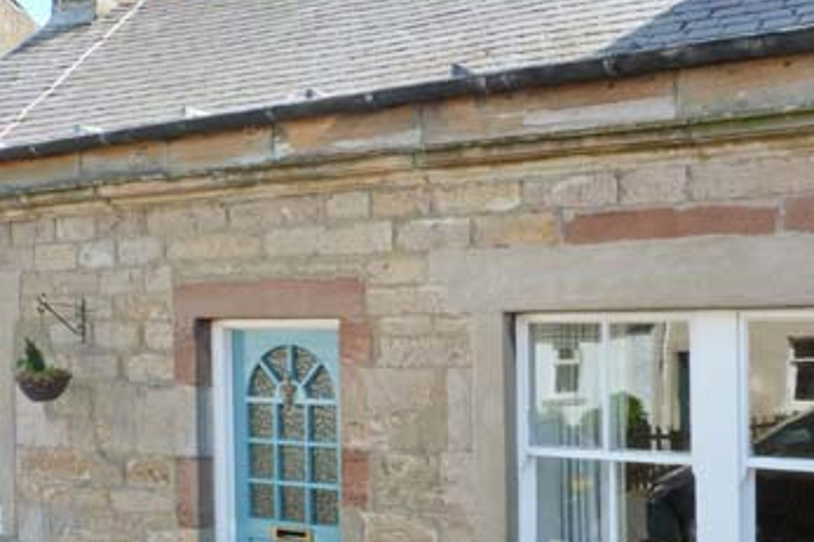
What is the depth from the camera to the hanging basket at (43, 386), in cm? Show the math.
Opposite edges: (16, 383), (72, 379)
Actual size across the view ≈ 34.5 cm
Apparent size = √((72 − 16)² + (383 − 379)²) = 56 px
Focal length ≈ 1150 px
Distance = focal length × actual size ÷ apparent size = 1150 × 34.5 ÷ 56 = 708.5 cm
